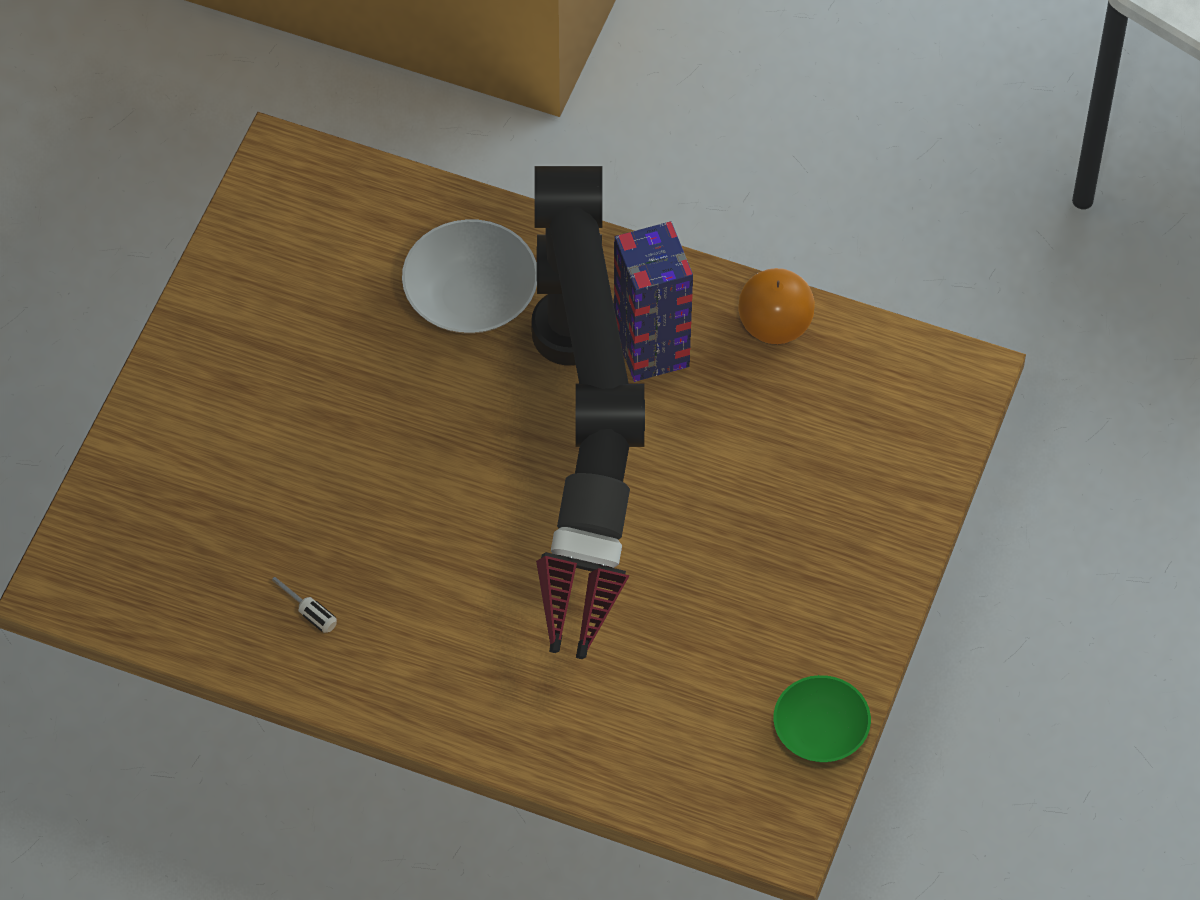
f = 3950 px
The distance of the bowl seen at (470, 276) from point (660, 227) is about 0.3 metres.
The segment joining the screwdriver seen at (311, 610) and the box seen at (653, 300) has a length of 0.5 metres.
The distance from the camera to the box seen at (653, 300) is 4.2 metres.
